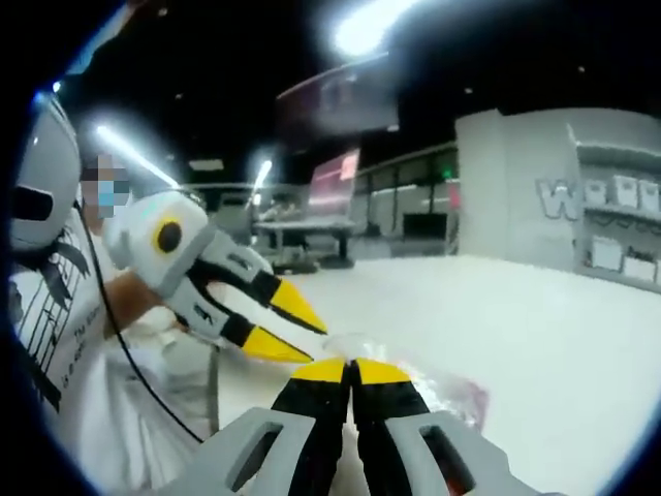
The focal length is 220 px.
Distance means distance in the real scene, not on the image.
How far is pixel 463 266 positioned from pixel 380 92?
67.1 centimetres

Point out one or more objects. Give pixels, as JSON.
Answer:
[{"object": "clear bag", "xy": [439, 390]}, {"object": "white table", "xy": [558, 331]}]

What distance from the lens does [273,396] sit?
0.424 ft

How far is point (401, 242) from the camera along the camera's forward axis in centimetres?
231.1

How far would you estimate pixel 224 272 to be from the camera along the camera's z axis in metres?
0.155

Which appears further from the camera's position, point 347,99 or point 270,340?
point 347,99

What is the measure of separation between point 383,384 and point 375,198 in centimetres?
500.3

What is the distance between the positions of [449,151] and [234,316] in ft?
13.390

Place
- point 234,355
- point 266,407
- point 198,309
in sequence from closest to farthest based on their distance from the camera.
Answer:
point 266,407 → point 198,309 → point 234,355

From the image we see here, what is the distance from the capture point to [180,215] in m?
0.122

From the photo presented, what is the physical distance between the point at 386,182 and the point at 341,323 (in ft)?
15.374

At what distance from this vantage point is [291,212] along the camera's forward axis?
13.606 ft

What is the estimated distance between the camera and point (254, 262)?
0.519ft

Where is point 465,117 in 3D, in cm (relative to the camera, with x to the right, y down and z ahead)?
(167.9, -195.1, 226.0)

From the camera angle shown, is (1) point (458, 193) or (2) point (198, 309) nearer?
(2) point (198, 309)

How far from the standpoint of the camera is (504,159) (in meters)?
1.940

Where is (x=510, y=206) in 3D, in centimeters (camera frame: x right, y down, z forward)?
(201.9, -62.1, 206.2)

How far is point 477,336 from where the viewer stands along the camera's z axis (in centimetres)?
21.6
